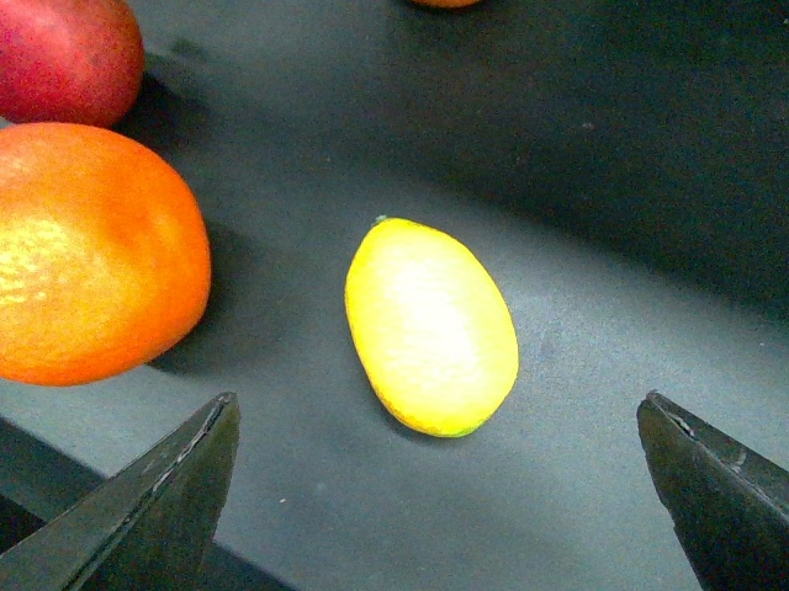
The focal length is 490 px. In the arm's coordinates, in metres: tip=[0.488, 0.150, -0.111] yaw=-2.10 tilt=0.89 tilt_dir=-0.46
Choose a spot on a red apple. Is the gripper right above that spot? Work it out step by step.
Red apple: pixel (62, 56)
Going straight down, the gripper lands at: (432, 449)
Offset right in the image: about -0.153 m
Offset up in the image: about 0.150 m
Image right, in the arm's axes = (cos(yaw), sin(yaw)) = (cos(-2.10), sin(-2.10)) = (-0.505, -0.863)
Image up, in the arm's axes = (-sin(yaw), cos(yaw)) = (0.863, -0.505)
Move = offset right * image right + offset up * image up = -0.153 * (-0.505, -0.863) + 0.150 * (0.863, -0.505) = (0.207, 0.056) m
New position = tip + move = (0.488, 0.150) + (0.207, 0.056) = (0.695, 0.206) m
Length of the move = sqrt(0.207^2 + 0.056^2) = 0.214 m
Lined up (within 0.02 m)? 0.214 >= 0.02, so no
